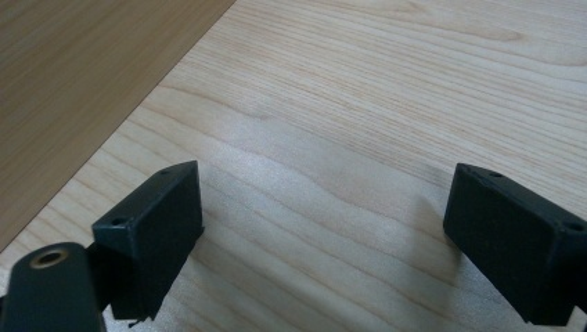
> How far back from the lens is the point at (291, 231)?
Around 100 millimetres
> is the point at (29, 56) nearer to camera compared to the point at (97, 109)
Yes
> How far is the point at (223, 22) from me, looking through this camera?
Around 148 millimetres
> Guess how far the point at (398, 259) is from the lens.
Around 95 millimetres
